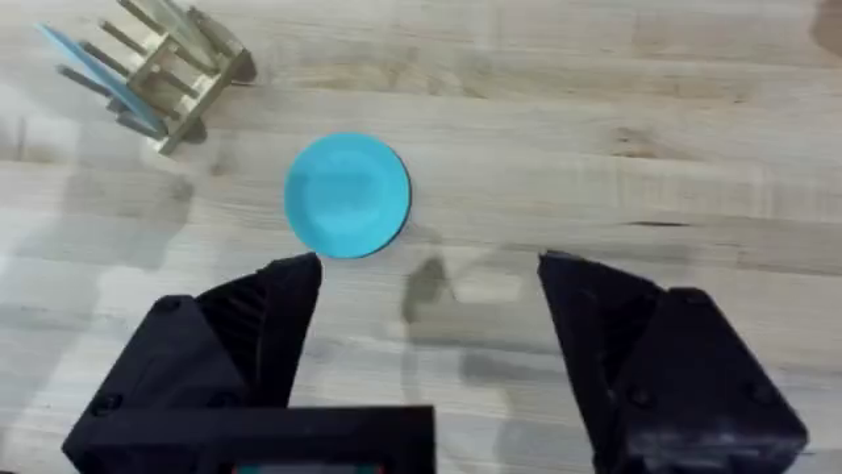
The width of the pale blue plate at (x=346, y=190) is 11 cm.
